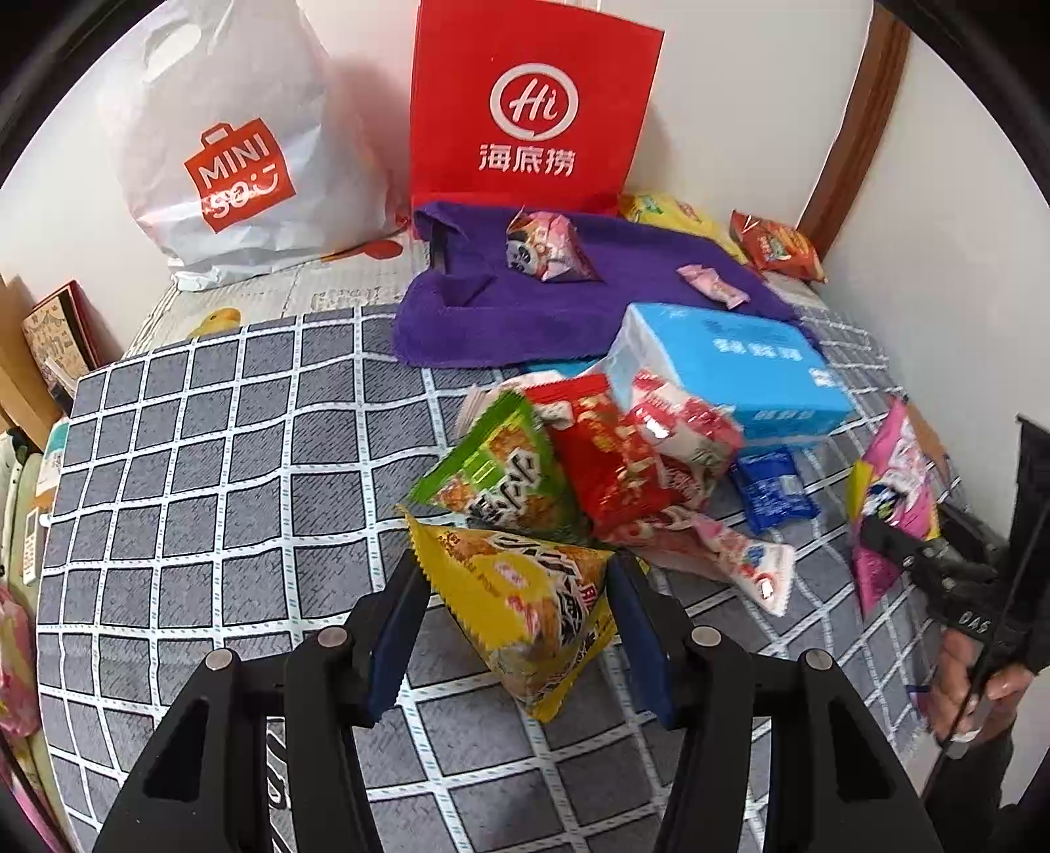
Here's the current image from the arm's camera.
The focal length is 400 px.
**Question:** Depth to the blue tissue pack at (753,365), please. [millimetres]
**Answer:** about 201mm

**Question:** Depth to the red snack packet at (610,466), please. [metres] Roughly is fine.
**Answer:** about 0.15m

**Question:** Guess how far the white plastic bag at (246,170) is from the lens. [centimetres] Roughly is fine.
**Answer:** about 22cm

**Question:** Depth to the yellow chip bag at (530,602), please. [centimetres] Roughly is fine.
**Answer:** about 9cm

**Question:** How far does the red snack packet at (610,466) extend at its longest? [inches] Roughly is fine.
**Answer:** about 3in

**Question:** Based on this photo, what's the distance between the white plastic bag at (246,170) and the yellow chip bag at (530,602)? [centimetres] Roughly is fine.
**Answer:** about 38cm

